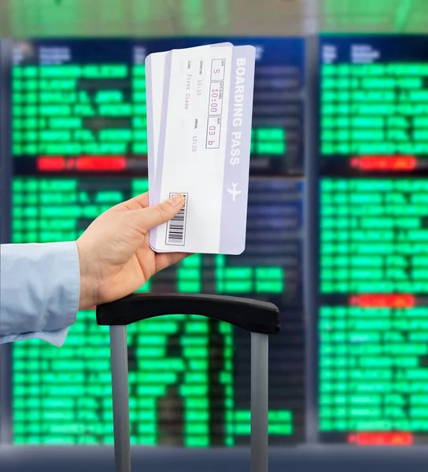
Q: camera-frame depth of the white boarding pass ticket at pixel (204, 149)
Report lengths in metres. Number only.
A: 0.696
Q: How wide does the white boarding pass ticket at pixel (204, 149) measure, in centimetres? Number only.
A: 9.4
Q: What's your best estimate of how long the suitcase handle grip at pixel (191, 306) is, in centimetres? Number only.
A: 17.2
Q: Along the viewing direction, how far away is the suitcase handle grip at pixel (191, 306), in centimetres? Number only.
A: 68.1
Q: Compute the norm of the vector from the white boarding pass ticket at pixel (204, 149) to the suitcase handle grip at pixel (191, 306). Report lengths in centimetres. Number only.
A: 15.3
